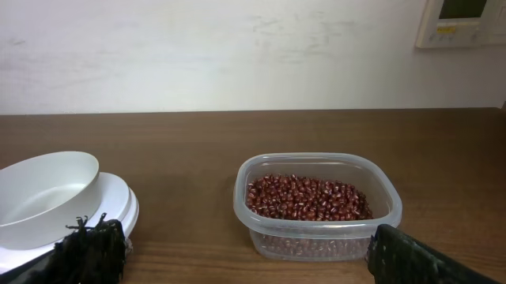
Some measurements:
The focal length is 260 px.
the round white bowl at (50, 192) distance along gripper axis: 18.3cm
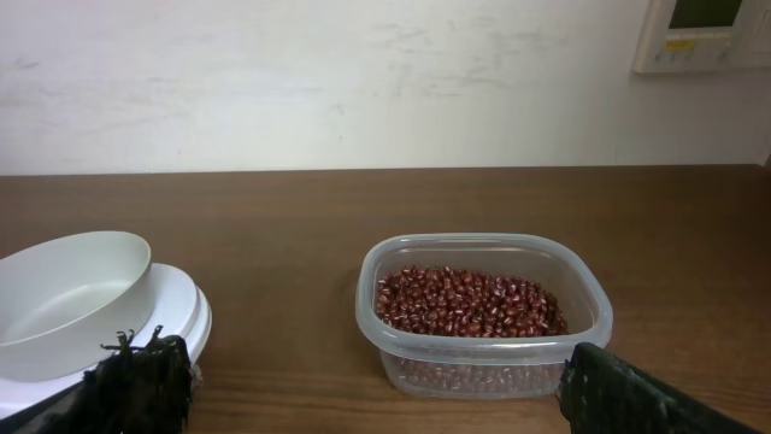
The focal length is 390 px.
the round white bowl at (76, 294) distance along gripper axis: 18.3cm
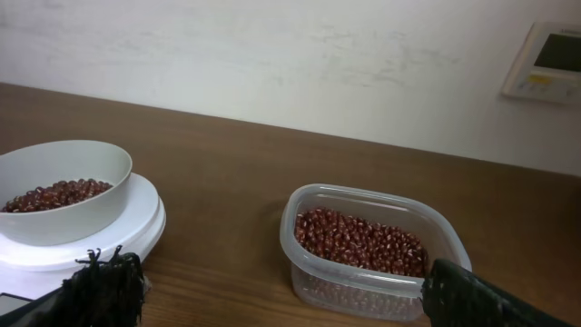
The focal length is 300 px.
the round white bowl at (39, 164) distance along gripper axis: 19.1cm
